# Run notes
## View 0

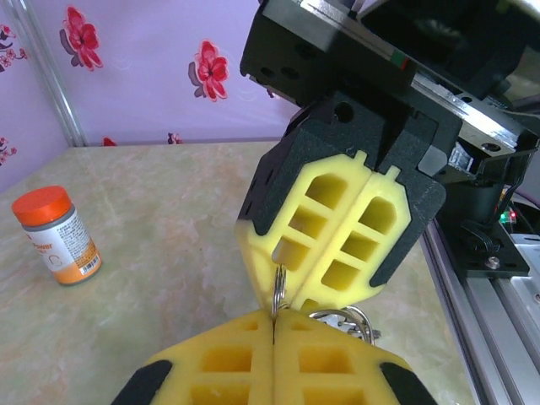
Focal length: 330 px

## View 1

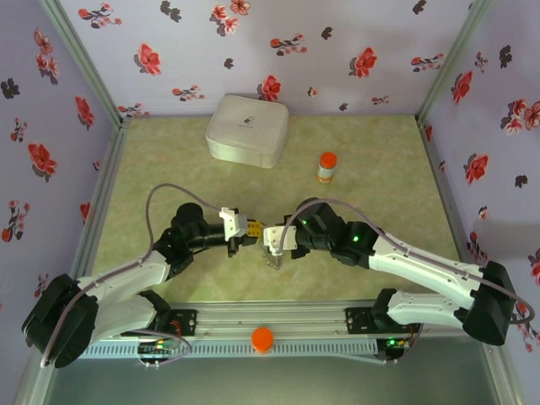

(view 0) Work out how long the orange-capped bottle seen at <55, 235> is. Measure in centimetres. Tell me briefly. around 11.5 cm
